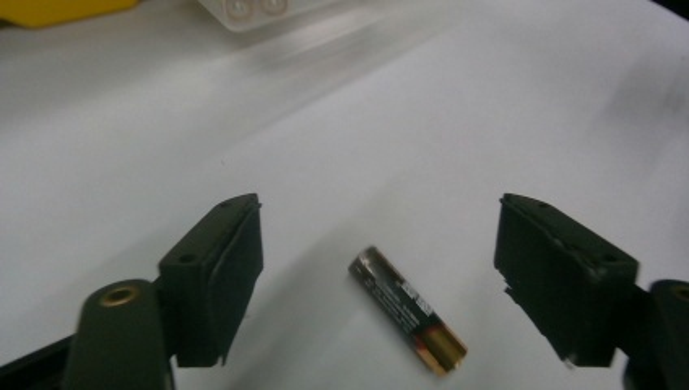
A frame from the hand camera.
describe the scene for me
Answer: A black two-jaw gripper is over a white surface, with a black and gold battery lying on its side between the jaws. At the top edge there's part of a whitish, translucent-looking object with round shapes in it, and part of something yellow at the top left. The image is a bit blurry.
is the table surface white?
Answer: Yes, it's white.
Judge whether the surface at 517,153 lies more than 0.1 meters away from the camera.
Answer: yes
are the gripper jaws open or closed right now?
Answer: The gripper jaws are open, with a wide gap between them.
